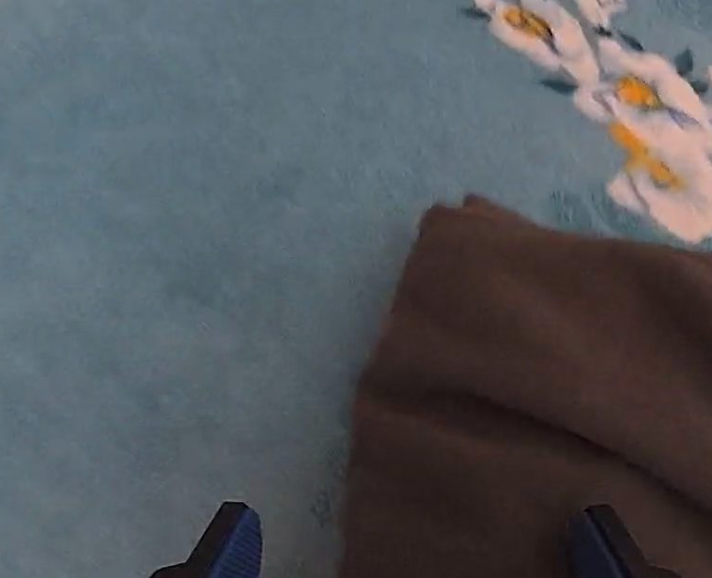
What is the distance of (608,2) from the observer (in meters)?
0.275

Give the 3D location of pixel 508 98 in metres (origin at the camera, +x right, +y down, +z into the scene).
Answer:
(0.067, -0.088, 0.247)

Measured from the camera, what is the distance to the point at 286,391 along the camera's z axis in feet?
0.648

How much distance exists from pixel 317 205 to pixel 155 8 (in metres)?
0.129

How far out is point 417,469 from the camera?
13.9 centimetres

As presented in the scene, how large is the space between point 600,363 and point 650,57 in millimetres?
221

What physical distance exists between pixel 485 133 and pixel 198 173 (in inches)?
4.71

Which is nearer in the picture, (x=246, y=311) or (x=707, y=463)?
(x=707, y=463)

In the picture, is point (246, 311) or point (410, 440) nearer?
point (410, 440)

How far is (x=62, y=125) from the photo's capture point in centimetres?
21.5

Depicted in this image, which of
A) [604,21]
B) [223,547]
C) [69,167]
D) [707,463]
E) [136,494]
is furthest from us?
[604,21]

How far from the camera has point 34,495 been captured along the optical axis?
0.176 metres

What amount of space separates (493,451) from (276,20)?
0.680 feet

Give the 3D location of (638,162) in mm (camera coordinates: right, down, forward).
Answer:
(132, -63, 248)

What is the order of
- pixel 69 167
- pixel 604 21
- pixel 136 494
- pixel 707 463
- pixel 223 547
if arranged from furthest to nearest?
pixel 604 21 → pixel 69 167 → pixel 136 494 → pixel 707 463 → pixel 223 547

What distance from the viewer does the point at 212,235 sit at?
21.0cm

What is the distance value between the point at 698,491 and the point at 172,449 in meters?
0.163

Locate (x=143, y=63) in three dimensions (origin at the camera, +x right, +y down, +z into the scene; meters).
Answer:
(-0.093, -0.100, 0.228)

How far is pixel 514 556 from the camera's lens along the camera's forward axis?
0.395ft

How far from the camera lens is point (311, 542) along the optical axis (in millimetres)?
184

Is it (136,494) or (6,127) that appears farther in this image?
(6,127)

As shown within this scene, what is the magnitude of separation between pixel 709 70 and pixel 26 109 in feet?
1.152

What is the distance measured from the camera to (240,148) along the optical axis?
222mm
